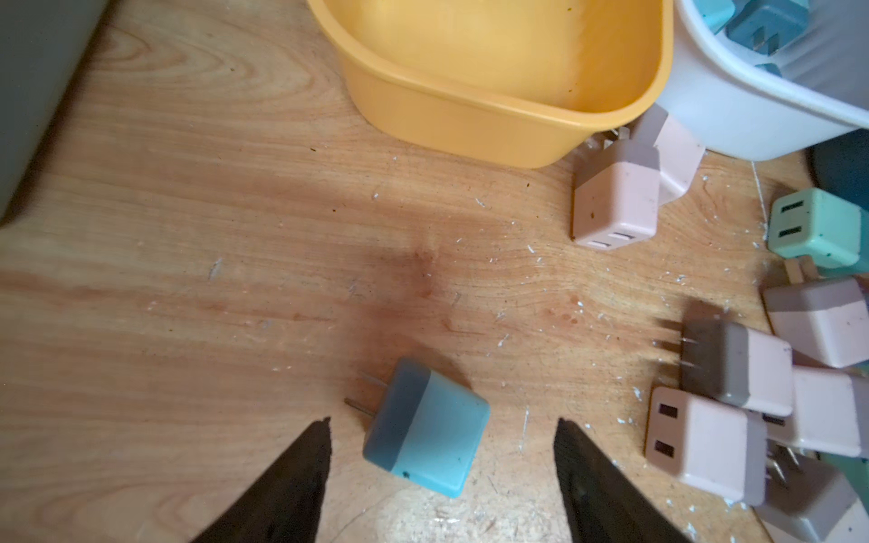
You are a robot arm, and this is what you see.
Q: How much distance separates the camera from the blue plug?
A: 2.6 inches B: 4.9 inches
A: B: 4.9 inches
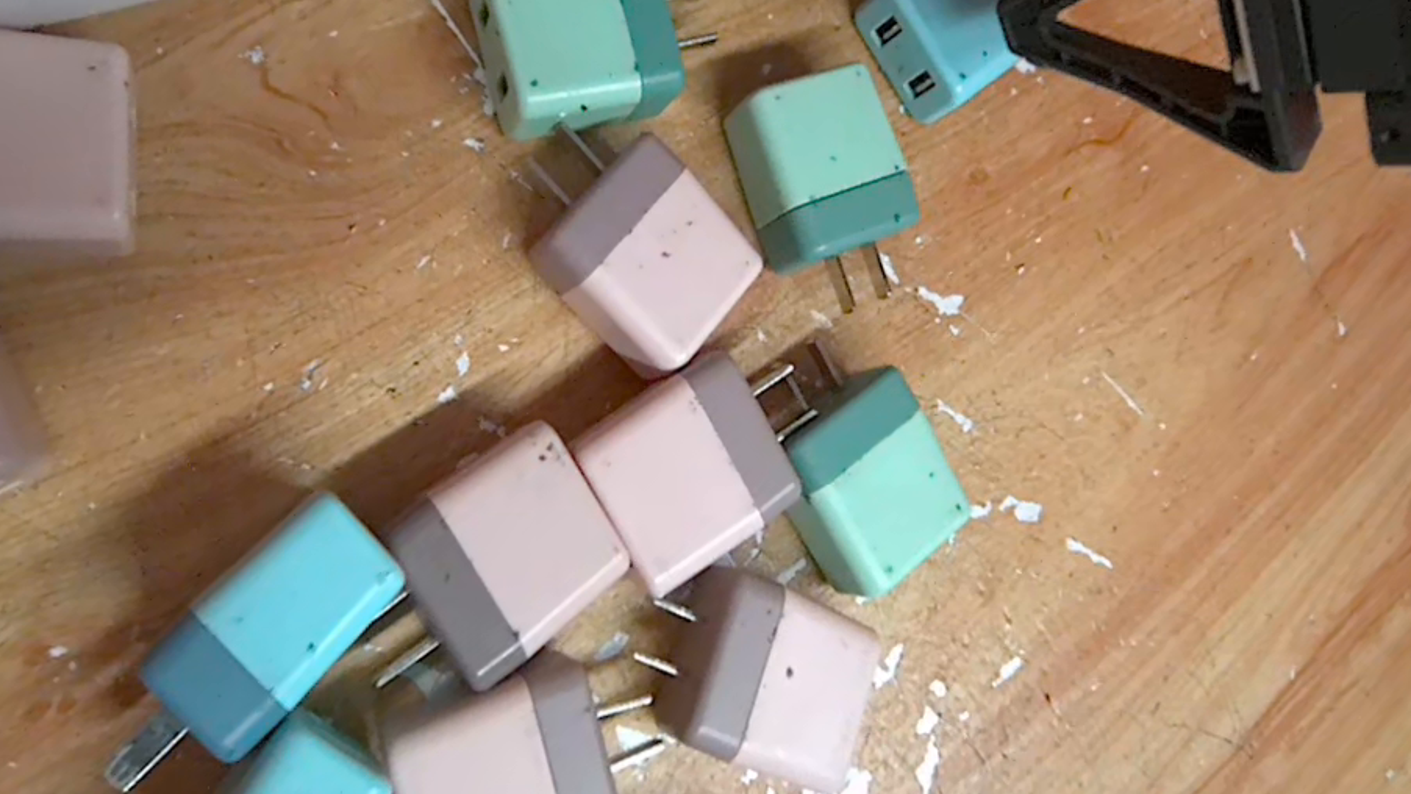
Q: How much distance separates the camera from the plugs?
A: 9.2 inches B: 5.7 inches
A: A: 9.2 inches
